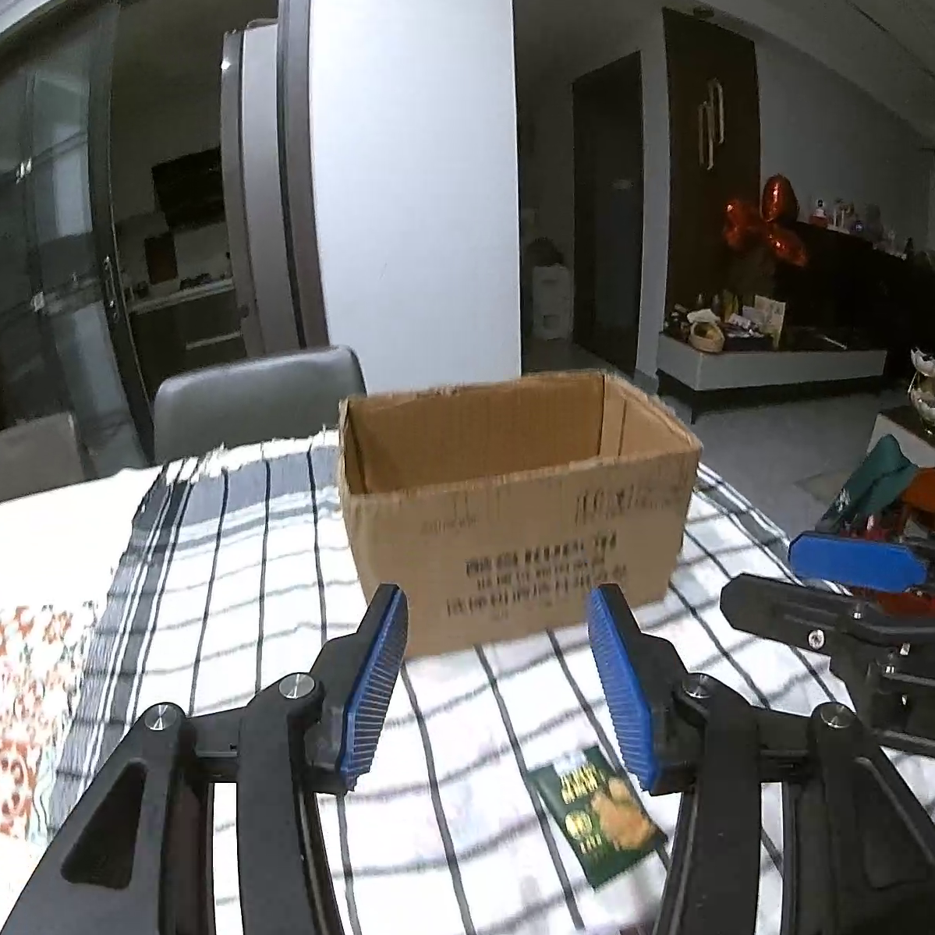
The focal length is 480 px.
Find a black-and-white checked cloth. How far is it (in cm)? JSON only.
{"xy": [236, 571], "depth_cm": 41.8}
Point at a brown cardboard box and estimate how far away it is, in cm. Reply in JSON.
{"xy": [496, 501], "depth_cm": 27.3}
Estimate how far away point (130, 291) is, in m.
2.670
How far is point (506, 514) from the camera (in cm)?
28.0
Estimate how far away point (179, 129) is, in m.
2.144
